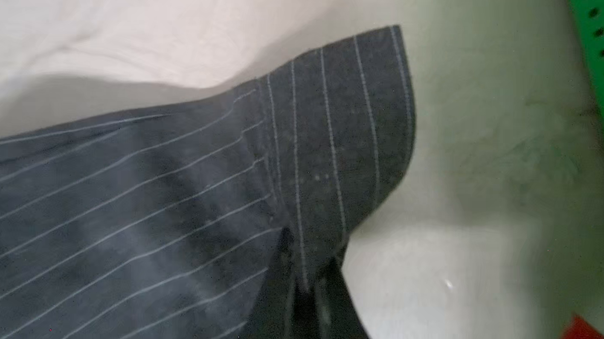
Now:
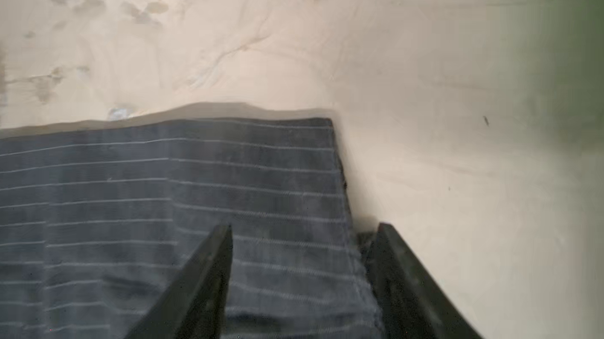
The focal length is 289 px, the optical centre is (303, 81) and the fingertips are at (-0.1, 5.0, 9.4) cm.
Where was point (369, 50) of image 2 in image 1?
[229, 51]
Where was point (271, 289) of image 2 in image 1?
out of view
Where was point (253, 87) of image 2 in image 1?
[76, 105]
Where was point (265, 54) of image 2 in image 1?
[94, 57]
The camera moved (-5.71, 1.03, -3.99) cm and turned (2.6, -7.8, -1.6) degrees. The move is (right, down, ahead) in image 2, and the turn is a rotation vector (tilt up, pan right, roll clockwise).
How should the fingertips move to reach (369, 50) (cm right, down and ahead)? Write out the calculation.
Match in image 1: (229, 51)
Lens distortion: small
Corrected for the turn = (229, 51) rotated by (-2.6, 7.8, 1.6) degrees = (271, 63)
Shift in x = 271 − 369 = -98 px
Pixels from centre = 271 − 303 = -32 px
Depth = (focal length × move right − pixels from centre × move ahead) ÷ shift = (289 × (-5.71) − (-32) × (-3.99)) ÷ (-98) = (-1650.19 − 127.68) ÷ (-98) = -1777.87 ÷ (-98) = 18.1 cm
Right of the camera ≈ 4.1 cm
Down from the camera ≈ -1.8 cm
Offset = (right, down, depth) − fingertips = (4.1, -1.8, 18.1) − (-0.1, 5.0, 9.4) = (4.2, -6.8, 8.7) cm
Between the fingers? no
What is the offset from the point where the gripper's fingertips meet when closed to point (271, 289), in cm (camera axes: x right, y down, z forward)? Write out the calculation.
Match in image 1: out of view, so can't triangulate
Estimated depth ≈ 15.0 cm
Right of the camera ≈ -1.7 cm
Down from the camera ≈ 10.1 cm
Offset = (right, down, depth) − fingertips = (-1.7, 10.1, 15.0) − (-0.1, 5.0, 9.4) = (-1.6, 5.1, 5.6) cm
Between the fingers? no
